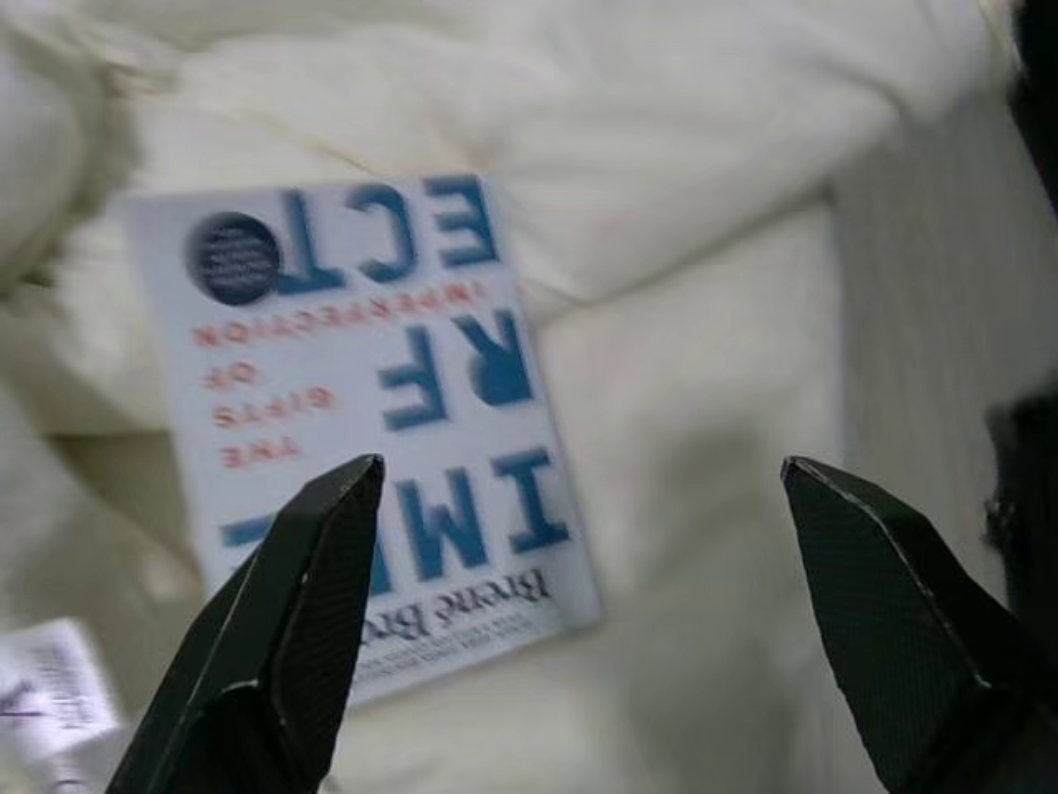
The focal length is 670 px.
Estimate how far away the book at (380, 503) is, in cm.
27.0
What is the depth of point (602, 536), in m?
0.26
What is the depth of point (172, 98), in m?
0.32
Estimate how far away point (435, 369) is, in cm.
26.2
